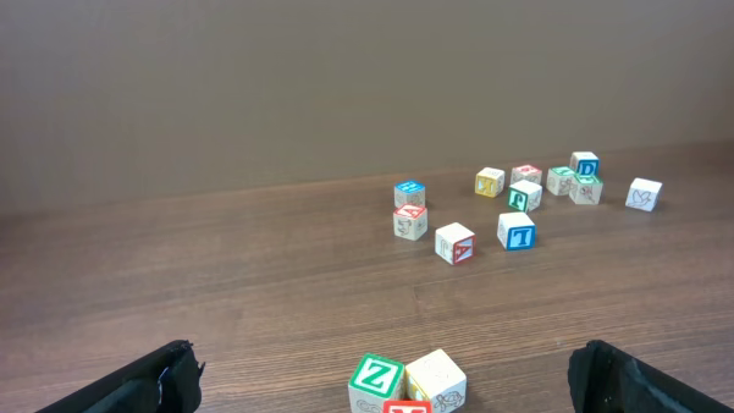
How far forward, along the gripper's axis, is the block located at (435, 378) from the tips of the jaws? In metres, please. 0.116 m
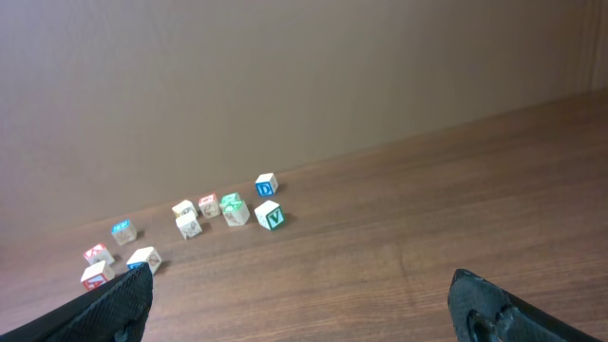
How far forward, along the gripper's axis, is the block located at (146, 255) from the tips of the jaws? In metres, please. 0.276 m
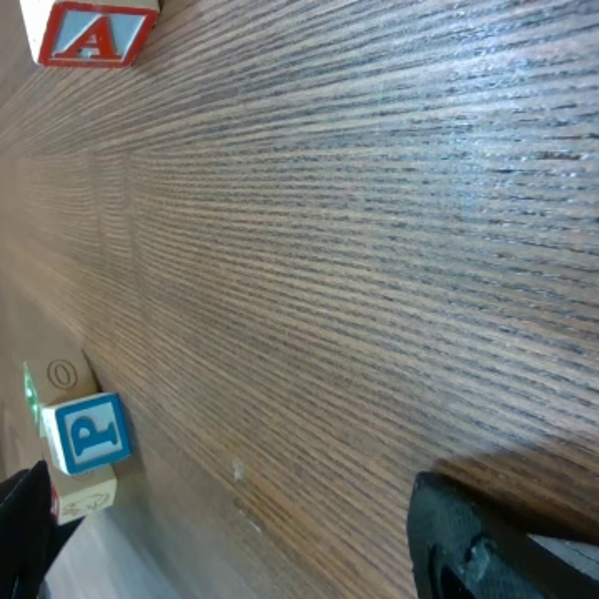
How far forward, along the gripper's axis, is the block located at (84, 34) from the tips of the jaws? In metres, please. 0.091 m
